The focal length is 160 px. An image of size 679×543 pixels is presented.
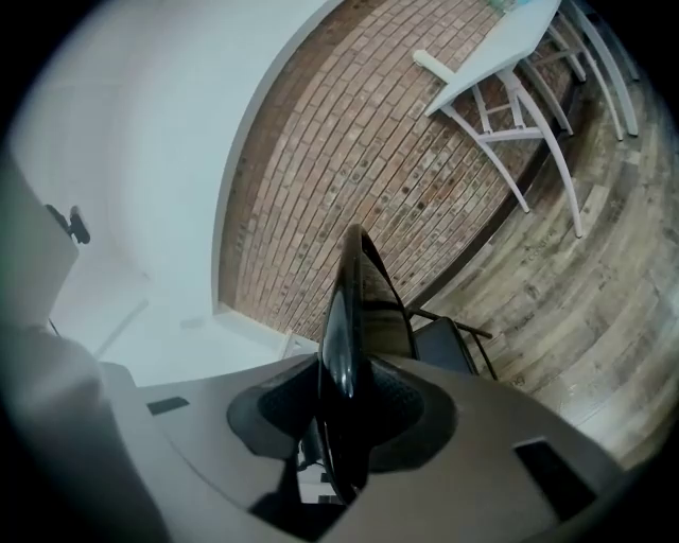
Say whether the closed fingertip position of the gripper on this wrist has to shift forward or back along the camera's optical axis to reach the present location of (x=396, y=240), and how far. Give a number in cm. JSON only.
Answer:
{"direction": "forward", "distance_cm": 70.2}

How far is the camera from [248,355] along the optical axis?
1.11 metres

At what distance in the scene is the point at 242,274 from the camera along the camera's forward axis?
103.0 cm

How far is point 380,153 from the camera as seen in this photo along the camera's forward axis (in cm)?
59.5

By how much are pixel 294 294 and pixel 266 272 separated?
0.24 meters

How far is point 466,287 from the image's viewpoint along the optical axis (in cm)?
75.9

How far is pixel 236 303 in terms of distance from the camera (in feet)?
3.99

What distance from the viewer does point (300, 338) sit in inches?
39.69

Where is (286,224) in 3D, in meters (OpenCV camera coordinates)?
(-0.302, -0.267, 0.813)

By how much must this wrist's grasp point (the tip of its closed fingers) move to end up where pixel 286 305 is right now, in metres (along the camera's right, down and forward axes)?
(-0.415, 0.189, 1.047)

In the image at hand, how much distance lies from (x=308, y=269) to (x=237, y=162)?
0.70m

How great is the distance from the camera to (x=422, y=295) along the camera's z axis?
0.98m

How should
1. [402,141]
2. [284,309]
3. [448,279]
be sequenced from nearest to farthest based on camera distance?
[402,141]
[448,279]
[284,309]

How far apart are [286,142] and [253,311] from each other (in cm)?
123.8

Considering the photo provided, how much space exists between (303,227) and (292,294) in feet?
1.62

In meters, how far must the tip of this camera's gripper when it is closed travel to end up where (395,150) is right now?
0.80

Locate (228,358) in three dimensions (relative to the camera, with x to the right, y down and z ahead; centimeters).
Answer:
(-90.3, 67.3, 101.4)

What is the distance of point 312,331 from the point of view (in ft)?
4.24

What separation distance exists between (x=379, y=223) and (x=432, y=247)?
33.0 centimetres

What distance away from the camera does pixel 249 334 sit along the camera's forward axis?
1213 mm

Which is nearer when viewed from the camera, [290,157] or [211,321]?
[290,157]

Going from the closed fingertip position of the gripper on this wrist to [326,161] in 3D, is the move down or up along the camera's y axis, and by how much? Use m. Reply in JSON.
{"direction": "up", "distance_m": 0.562}

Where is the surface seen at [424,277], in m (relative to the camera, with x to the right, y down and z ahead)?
(0.500, 0.021, 0.915)

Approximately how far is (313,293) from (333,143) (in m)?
0.86

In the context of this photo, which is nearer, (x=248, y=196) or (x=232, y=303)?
(x=248, y=196)

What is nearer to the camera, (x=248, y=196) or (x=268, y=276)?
(x=248, y=196)

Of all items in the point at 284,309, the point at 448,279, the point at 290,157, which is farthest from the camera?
the point at 284,309
